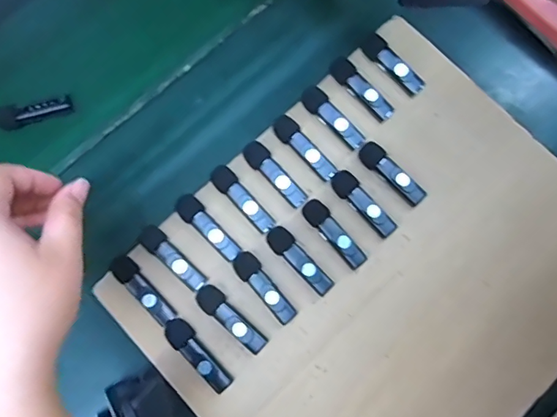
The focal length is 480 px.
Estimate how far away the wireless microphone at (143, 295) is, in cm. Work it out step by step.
Opposite edges: (115, 258), (168, 321)
Physical size parallel to the image plane ≈ 6.4 cm
Apparent size = √((168 − 115)² + (321 − 258)²) = 82 px
Distance = focal length × physical size / apparent size = 480 × 6.4 / 82 = 37.5 cm
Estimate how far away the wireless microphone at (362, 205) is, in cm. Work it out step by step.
Opposite edges: (334, 174), (392, 232)
Physical size parallel to the image plane ≈ 6.6 cm
Apparent size = √((392 − 334)² + (232 − 174)²) = 82 px
Distance = focal length × physical size / apparent size = 480 × 6.6 / 82 = 38.6 cm
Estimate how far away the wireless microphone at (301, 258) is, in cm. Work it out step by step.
Opposite edges: (270, 229), (329, 289)
Physical size parallel to the image plane ≈ 6.7 cm
Apparent size = √((329 − 270)² + (289 − 229)²) = 84 px
Distance = focal length × physical size / apparent size = 480 × 6.7 / 84 = 38.3 cm
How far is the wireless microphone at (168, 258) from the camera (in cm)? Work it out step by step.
Opposite edges: (143, 229), (203, 285)
Physical size parallel to the image plane ≈ 6.5 cm
Apparent size = √((203 − 143)² + (285 − 229)²) = 82 px
Distance = focal length × physical size / apparent size = 480 × 6.5 / 82 = 38.0 cm
